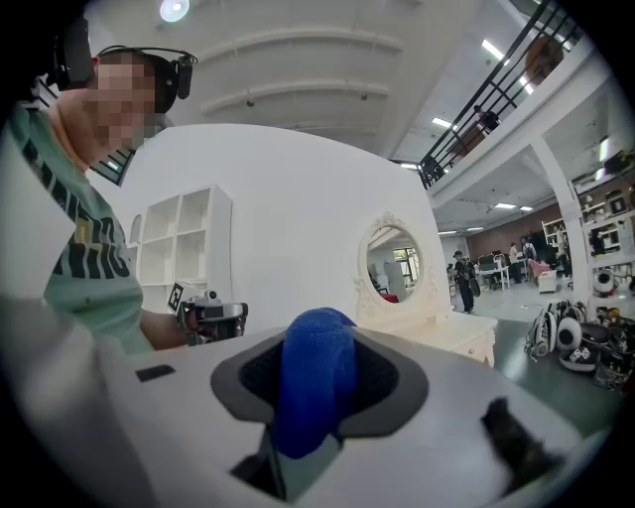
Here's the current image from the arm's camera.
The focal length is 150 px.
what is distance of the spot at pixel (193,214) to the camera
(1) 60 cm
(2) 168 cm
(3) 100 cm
(3) 100 cm
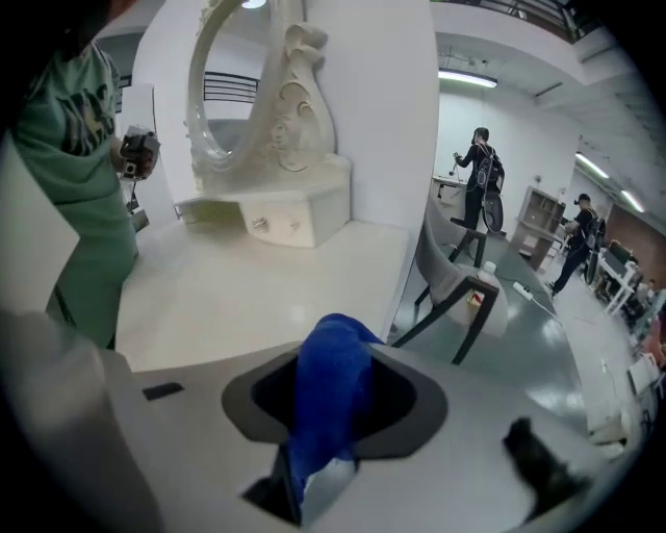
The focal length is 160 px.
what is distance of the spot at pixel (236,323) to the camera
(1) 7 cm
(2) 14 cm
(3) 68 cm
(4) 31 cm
(2) 14 cm
